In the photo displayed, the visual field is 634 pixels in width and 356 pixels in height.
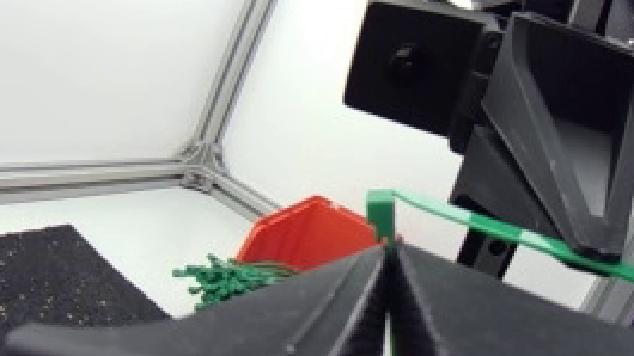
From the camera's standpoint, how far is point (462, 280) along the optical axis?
3.09 inches

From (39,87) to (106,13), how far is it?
0.457ft

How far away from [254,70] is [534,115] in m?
0.865

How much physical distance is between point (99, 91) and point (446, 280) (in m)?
0.767

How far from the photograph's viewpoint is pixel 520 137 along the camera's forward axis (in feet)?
0.418

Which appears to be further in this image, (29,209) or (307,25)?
(307,25)

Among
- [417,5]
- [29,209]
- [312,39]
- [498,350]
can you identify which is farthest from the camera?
[312,39]

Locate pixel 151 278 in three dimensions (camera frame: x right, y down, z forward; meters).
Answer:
(-0.203, 0.125, 0.637)

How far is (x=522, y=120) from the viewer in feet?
0.421

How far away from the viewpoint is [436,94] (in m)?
0.195

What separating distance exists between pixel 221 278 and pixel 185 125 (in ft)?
1.611

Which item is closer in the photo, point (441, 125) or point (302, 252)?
point (441, 125)

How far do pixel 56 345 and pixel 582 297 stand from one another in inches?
32.14

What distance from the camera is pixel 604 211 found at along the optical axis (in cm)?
10.5

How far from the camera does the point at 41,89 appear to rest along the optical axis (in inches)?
26.09

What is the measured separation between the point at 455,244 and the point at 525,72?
0.702 m

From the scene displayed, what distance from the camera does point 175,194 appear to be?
0.906 metres

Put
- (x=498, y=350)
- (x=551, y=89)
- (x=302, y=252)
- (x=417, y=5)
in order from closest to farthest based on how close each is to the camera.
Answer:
(x=498, y=350), (x=551, y=89), (x=417, y=5), (x=302, y=252)

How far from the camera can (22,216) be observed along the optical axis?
626 mm

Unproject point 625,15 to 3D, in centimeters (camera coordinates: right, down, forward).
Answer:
(14.8, -7.6, 22.2)

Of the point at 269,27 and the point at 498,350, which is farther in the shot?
the point at 269,27

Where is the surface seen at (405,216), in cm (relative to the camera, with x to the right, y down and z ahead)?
(13.7, 6.1, 84.2)

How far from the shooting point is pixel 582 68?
0.464ft
